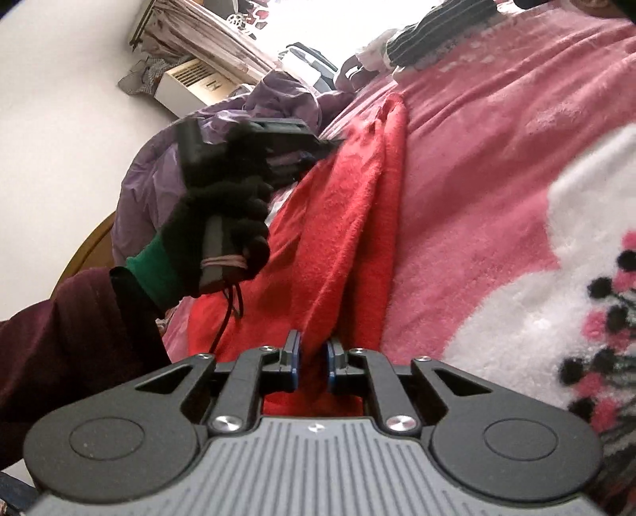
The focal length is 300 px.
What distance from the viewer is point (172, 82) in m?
1.719

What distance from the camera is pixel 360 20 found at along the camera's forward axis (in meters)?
2.360

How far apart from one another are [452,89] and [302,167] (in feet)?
0.598

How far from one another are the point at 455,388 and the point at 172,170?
96.3 cm

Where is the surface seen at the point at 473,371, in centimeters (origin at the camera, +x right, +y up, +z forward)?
(5.7, -3.7, 9.0)

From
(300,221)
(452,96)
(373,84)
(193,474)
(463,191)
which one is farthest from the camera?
(373,84)

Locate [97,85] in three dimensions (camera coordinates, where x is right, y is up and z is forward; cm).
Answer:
(-175.9, 148.6, 154.8)

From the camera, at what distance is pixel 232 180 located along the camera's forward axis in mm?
269

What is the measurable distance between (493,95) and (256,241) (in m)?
0.238

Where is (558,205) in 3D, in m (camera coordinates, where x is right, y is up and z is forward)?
(0.107, 0.028, 0.094)

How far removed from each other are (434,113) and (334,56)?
3.265m

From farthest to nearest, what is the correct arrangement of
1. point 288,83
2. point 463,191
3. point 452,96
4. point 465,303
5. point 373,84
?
point 288,83 > point 373,84 > point 452,96 > point 463,191 > point 465,303

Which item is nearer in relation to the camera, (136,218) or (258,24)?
(136,218)

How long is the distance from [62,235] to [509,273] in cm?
185.2

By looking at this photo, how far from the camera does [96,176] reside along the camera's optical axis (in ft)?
4.698

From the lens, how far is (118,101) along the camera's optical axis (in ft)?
5.476

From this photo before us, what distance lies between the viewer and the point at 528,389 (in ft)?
0.223

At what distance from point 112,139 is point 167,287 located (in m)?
2.052

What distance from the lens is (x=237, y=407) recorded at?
63 millimetres

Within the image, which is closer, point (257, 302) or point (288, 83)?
point (257, 302)

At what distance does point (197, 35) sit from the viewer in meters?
1.725

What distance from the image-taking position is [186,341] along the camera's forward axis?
442 mm

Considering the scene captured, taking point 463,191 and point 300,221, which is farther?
point 300,221
